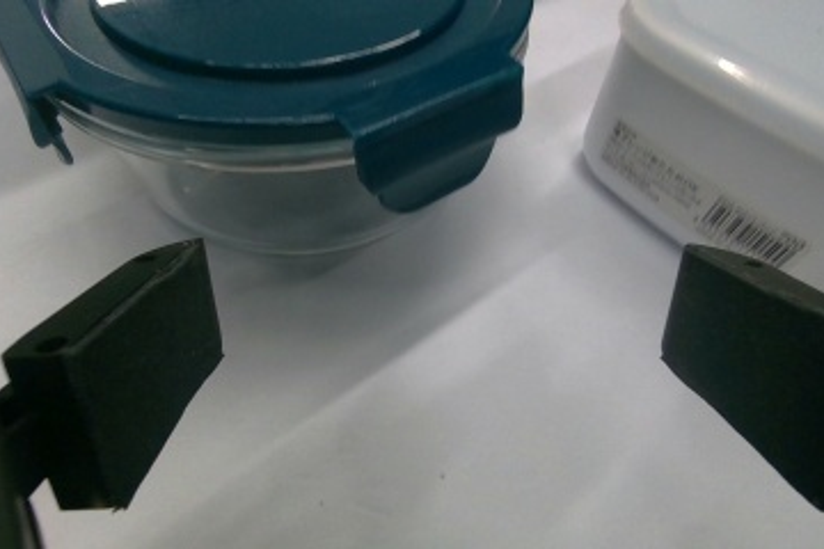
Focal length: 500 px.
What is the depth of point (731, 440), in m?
0.139
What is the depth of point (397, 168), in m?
0.113
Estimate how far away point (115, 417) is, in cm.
6.8
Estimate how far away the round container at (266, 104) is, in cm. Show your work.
Physical size ≈ 11.4 cm
Edge pixels: (30, 126), (516, 126)
Size in the image = 516 − 30 = 486 px
Depth = focal length × physical size / size in the image = 500 × 11.4 / 486 = 11.7 cm
